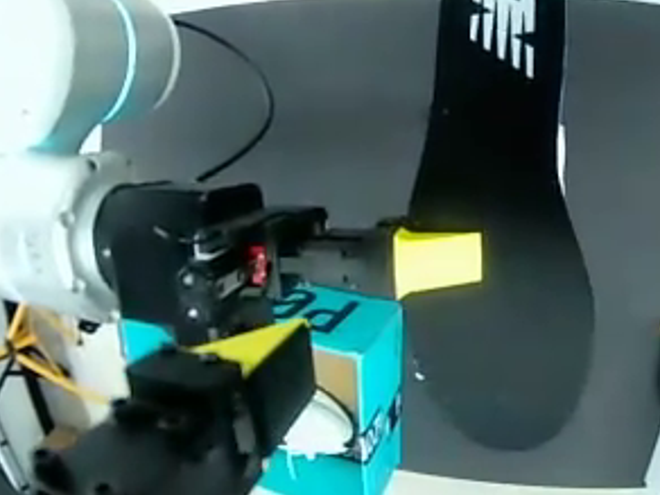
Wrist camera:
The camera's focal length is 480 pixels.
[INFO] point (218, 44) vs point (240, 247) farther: Point (218, 44).
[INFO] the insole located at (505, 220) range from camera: 19.5 cm.
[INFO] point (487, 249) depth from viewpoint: 20.1 cm.
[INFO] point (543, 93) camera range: 18.0 cm.
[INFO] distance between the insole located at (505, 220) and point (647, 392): 52.1 cm.
